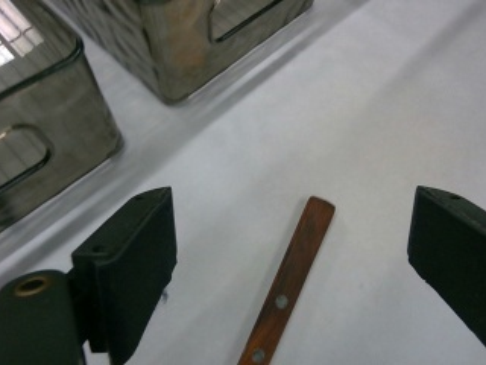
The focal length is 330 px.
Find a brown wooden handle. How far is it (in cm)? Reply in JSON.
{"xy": [318, 215], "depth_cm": 18.8}
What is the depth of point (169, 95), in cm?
20.0
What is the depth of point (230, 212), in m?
0.188
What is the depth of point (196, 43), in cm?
18.0
